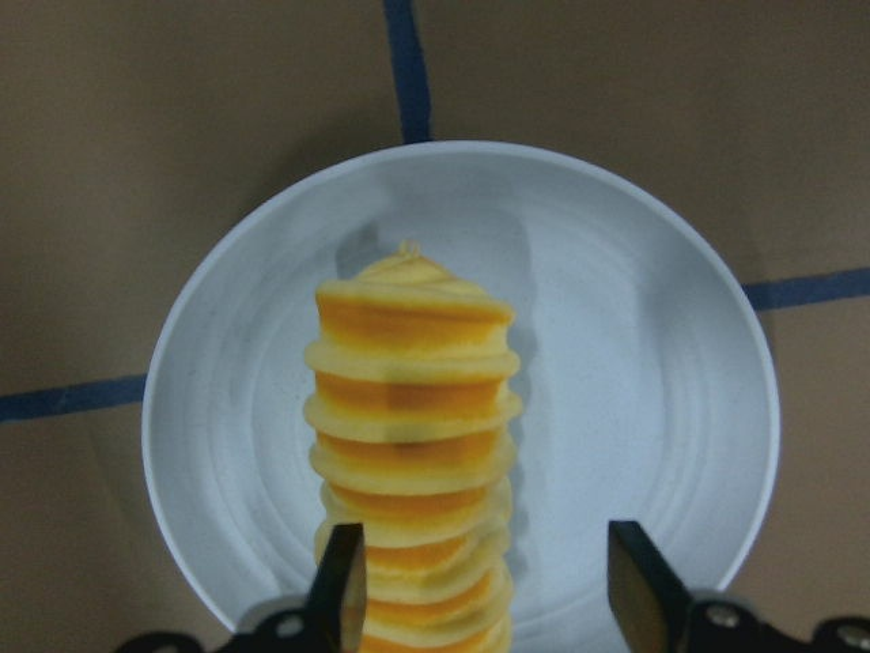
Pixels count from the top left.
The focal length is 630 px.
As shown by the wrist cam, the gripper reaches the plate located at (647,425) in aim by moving up.
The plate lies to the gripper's right.
